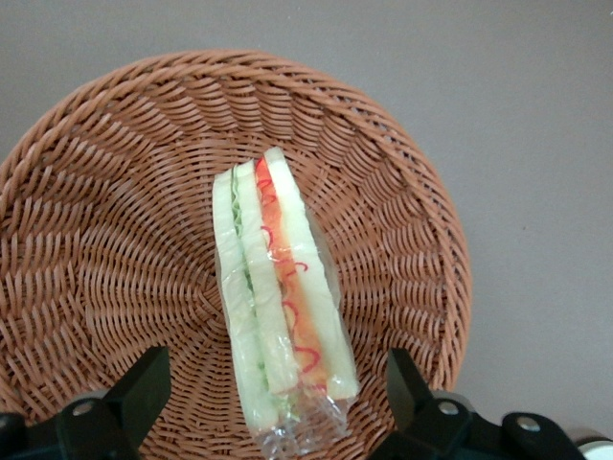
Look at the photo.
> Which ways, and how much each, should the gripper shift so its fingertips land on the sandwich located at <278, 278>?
left 0.1 inches; up 1.2 inches; forward 0.6 inches
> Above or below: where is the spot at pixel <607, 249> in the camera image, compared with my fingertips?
above
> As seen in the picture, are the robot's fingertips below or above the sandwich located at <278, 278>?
below
